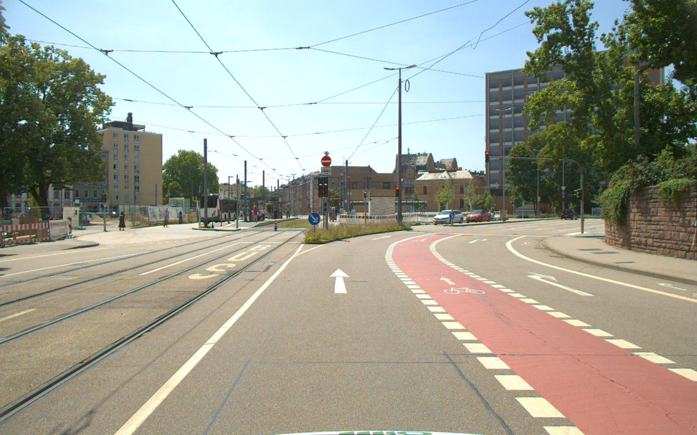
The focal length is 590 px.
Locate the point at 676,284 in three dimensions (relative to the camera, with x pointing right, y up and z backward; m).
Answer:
(7.61, -1.58, -13.83)

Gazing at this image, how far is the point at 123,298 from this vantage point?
11.0 m

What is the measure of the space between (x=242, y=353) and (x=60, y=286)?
7.79 meters

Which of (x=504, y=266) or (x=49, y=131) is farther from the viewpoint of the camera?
(x=49, y=131)

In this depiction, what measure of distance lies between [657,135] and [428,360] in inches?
1281

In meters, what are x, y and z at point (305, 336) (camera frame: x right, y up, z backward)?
(-0.63, -1.51, -7.52)

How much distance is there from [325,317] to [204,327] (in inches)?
71.0

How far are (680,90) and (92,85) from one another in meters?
65.4

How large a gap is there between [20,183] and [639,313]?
229 feet

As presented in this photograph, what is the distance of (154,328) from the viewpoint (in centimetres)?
809

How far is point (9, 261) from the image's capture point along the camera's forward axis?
67.7ft

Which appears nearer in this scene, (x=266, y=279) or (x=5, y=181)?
(x=266, y=279)

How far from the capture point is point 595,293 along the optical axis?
493 inches

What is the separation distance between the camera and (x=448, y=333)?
783 cm

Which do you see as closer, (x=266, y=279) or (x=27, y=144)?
(x=266, y=279)

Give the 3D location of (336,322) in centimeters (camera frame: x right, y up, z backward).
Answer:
(-26, -152, -863)

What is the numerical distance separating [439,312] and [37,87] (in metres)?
78.0

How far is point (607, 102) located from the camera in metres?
35.0

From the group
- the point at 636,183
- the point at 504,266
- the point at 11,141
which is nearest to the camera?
the point at 504,266

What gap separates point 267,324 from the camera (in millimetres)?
8350

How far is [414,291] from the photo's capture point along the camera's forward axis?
1173 cm

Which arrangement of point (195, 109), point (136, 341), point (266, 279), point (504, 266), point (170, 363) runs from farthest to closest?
point (195, 109)
point (504, 266)
point (266, 279)
point (136, 341)
point (170, 363)

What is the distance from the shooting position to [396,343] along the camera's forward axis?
720 centimetres
